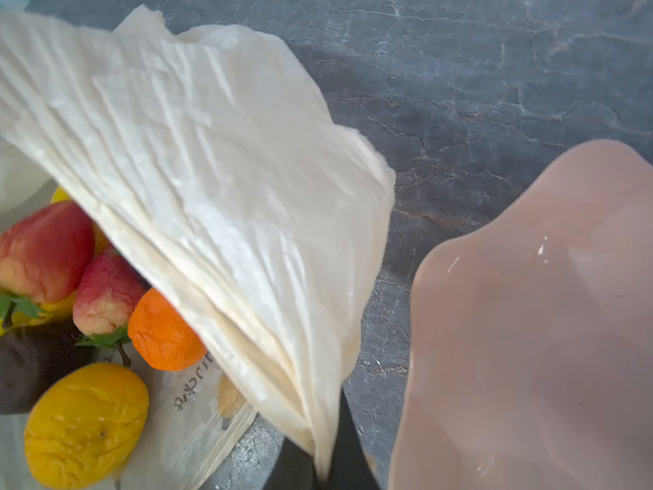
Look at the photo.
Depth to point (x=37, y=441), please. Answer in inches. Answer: 6.5
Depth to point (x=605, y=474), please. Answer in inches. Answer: 6.2
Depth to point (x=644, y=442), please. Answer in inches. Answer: 6.2
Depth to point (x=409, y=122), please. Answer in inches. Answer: 9.3
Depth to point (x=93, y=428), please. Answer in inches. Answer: 6.9
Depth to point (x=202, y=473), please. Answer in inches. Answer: 7.8
